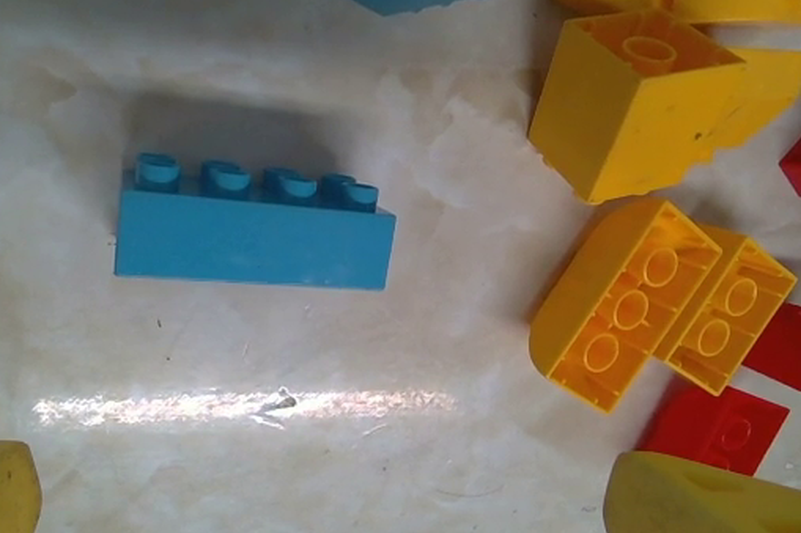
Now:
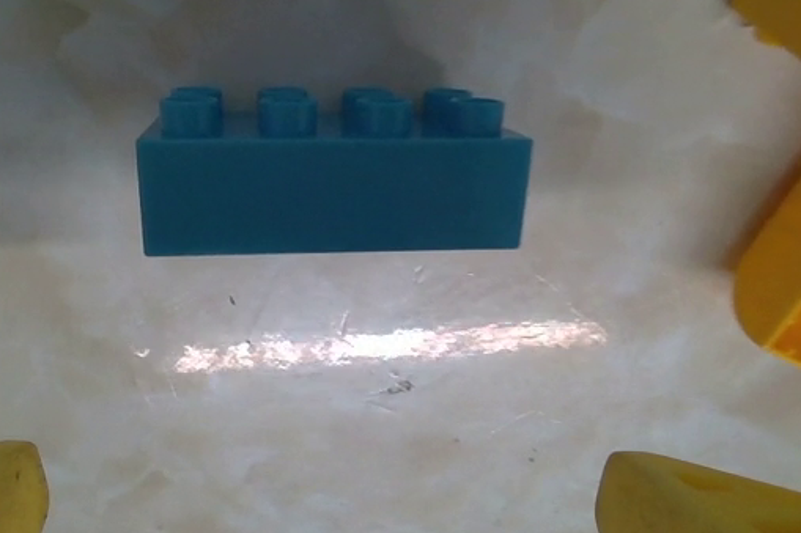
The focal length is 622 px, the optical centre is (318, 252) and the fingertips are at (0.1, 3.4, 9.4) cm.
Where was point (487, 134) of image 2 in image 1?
[365, 209]
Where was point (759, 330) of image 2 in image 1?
[544, 366]
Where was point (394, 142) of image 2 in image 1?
[302, 207]
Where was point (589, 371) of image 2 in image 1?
[429, 396]
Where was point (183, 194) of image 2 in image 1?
[150, 230]
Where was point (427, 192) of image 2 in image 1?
[323, 245]
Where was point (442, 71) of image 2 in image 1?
[336, 162]
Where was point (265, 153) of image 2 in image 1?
[212, 206]
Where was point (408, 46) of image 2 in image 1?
[312, 141]
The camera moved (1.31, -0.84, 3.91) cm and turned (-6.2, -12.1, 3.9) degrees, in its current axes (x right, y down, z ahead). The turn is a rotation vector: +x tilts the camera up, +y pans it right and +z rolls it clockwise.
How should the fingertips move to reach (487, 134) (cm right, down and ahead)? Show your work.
Match in image 1: (365, 209)
Lens distortion: small, but the parallax is too slight for a reliable depth
Depth: about 10.2 cm
Right of the camera = (x - centre x) * depth / focal length = (487 - 318) * 10.2 / 622 = 2.8 cm
Down from the camera = (y - centre y) * depth / focal length = (134 - 252) * 10.2 / 622 = -1.9 cm
From the fingertips = (right, down, depth) - fingertips = (2.8, -1.9, 10.2) - (0.1, 3.4, 9.4) = (2.7, -5.3, 0.8) cm
Between the fingers? no
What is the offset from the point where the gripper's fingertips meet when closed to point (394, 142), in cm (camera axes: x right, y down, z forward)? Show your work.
Match in image 1: (302, 207)
Lens distortion: small
Without the rotation = (302, 207) rotated by (6.2, 12.1, -3.9) degrees = (430, 134)
Disparity in x = 430 - 394 = 36 px
Pixels from centre = 430 - 318 = 112 px
Depth = (focal length * move right - pixels from centre * move ahead) / disparity = (622 * 1.31 - 112 * 3.91) / 36 = (814.82 - 437.92) / 36 = 376.9 / 36 = 10.5 cm
Right of the camera = (x - centre x) * depth / focal length = (394 - 318) * 10.5 / 622 = 1.3 cm
Down from the camera = (y - centre y) * depth / focal length = (142 - 252) * 10.5 / 622 = -1.9 cm
From the fingertips = (right, down, depth) - fingertips = (1.3, -1.9, 10.5) - (0.1, 3.4, 9.4) = (1.2, -5.3, 1.1) cm
Between the fingers? no
